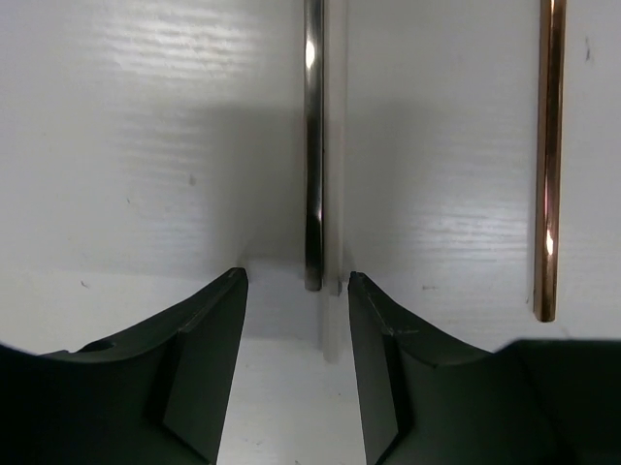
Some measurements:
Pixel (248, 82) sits 4.6 inches from the camera.
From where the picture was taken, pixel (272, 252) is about 5.8 inches away.
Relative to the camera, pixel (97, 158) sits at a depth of 5.0 inches.
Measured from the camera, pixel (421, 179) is 5.3 inches away.
